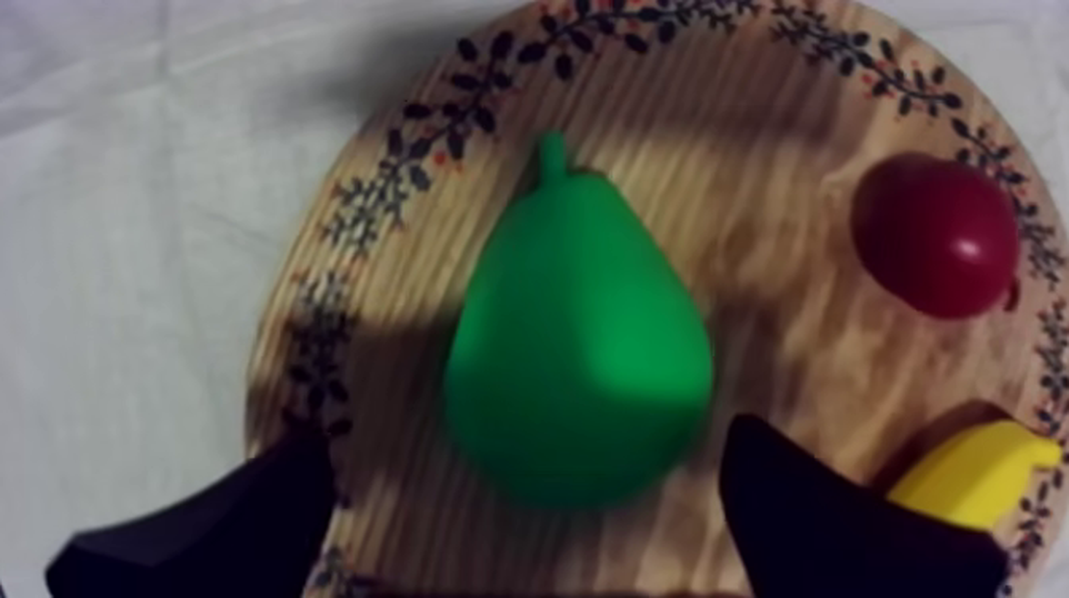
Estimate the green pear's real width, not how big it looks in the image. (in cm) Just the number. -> 5.9
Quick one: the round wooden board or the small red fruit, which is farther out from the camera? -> round wooden board
